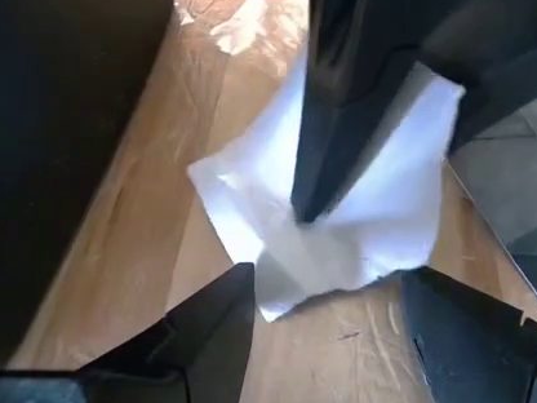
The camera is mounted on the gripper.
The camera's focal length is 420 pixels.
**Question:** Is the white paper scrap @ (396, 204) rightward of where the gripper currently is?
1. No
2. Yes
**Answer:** 2.

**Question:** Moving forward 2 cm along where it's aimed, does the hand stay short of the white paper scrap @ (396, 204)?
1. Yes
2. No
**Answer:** 2.

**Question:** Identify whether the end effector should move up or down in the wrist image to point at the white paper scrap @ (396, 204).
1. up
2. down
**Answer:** 1.

